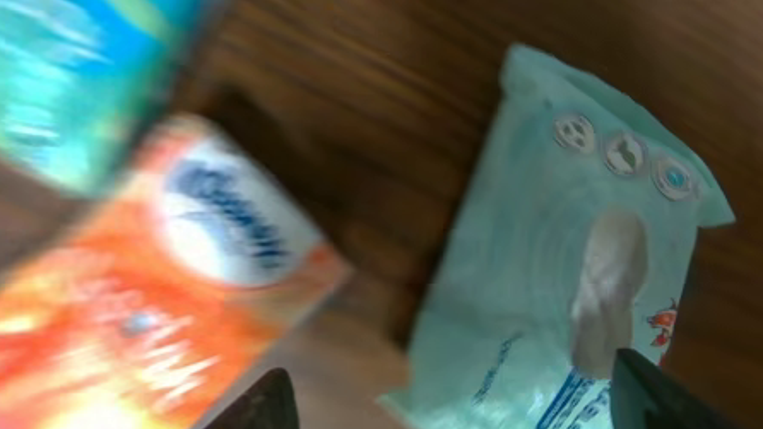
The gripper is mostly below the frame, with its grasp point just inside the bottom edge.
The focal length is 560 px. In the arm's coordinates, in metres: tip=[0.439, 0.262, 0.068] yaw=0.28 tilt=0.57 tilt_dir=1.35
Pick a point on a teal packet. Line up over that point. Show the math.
Teal packet: pixel (592, 197)
Going straight down, the gripper lands at: (368, 340)
Error right in the picture: about 0.052 m
Error up in the picture: about 0.040 m
Picture right, in the arm's axes = (cos(yaw), sin(yaw)) = (cos(0.28), sin(0.28)) = (0.961, 0.276)
Picture up, in the arm's axes = (-sin(yaw), cos(yaw)) = (-0.276, 0.961)
Move = error right * picture right + error up * picture up = 0.052 * (0.961, 0.276) + 0.040 * (-0.276, 0.961) = (0.039, 0.053) m
Goal = tip + move = (0.439, 0.262) + (0.039, 0.053) = (0.478, 0.315) m
Length of the move = sqrt(0.039^2 + 0.053^2) = 0.066 m
Already lined up (within 0.02 m)? 0.066 >= 0.02, so no
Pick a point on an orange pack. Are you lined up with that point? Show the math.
Orange pack: pixel (88, 361)
Going straight down, the gripper lands at: (368, 340)
Error right in the picture: about -0.063 m
Error up in the picture: about 0.004 m
Picture right, in the arm's axes = (cos(yaw), sin(yaw)) = (cos(0.28), sin(0.28)) = (0.961, 0.276)
Picture up, in the arm's axes = (-sin(yaw), cos(yaw)) = (-0.276, 0.961)
Move = error right * picture right + error up * picture up = -0.063 * (0.961, 0.276) + 0.004 * (-0.276, 0.961) = (-0.062, -0.014) m
Goal = tip + move = (0.439, 0.262) + (-0.062, -0.014) = (0.377, 0.248) m
Length of the move = sqrt((-0.062)^2 + (-0.014)^2) = 0.064 m
Lined up (within 0.02 m)? 0.064 >= 0.02, so no
